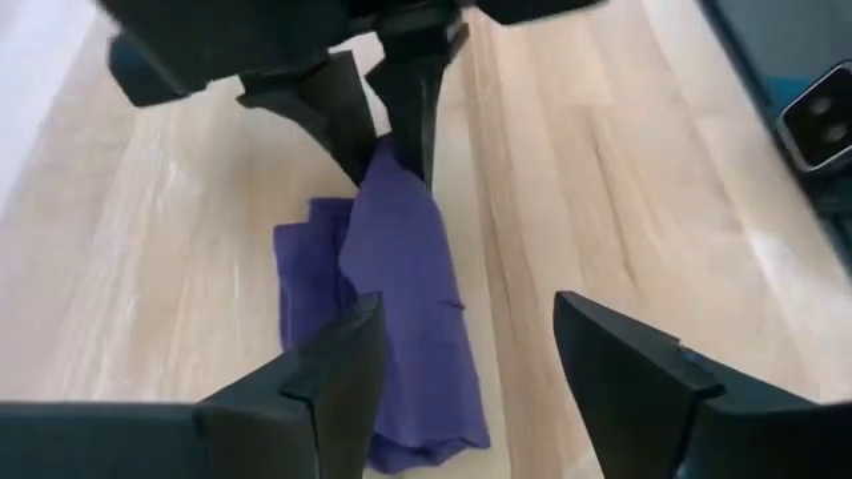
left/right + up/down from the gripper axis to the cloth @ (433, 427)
Left 9mm; down 56mm.
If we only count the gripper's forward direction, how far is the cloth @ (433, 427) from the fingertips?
22mm.
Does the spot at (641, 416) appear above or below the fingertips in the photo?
Below.
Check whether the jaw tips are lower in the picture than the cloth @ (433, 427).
No.
